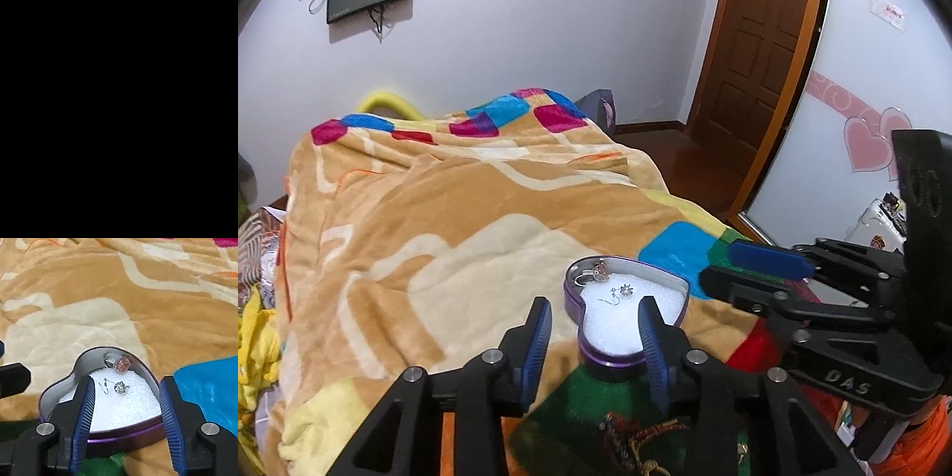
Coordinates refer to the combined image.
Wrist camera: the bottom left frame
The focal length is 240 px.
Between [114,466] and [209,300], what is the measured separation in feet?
0.78

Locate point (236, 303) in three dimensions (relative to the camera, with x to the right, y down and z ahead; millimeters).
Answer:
(174, -75, 318)

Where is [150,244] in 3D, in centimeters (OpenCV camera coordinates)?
(8.2, -29.3, 57.5)

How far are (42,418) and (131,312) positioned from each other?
17.8cm

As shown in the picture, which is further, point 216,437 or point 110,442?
point 110,442

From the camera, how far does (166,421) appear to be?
104 millimetres

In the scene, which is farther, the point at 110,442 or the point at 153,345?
the point at 153,345

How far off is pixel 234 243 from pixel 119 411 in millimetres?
548

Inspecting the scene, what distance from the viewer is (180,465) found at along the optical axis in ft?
0.24

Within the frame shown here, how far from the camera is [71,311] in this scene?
0.31m

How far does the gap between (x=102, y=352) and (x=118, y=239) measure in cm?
42.9

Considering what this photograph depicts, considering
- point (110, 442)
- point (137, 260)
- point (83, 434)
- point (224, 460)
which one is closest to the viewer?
point (224, 460)

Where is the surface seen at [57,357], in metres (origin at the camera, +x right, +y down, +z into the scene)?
(-0.070, 0.002, 0.270)

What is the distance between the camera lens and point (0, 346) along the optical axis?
159 mm

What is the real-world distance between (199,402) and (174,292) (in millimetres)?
166

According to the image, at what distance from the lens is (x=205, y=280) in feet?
1.29

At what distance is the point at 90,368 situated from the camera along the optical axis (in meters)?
0.23

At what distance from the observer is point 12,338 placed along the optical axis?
0.29m

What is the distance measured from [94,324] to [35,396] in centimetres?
12.0

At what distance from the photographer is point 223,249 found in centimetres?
51.8

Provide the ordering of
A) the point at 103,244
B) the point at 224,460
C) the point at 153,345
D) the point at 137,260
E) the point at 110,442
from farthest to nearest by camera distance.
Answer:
the point at 103,244 → the point at 137,260 → the point at 153,345 → the point at 110,442 → the point at 224,460

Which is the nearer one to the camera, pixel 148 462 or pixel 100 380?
pixel 148 462

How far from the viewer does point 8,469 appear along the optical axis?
0.226 feet
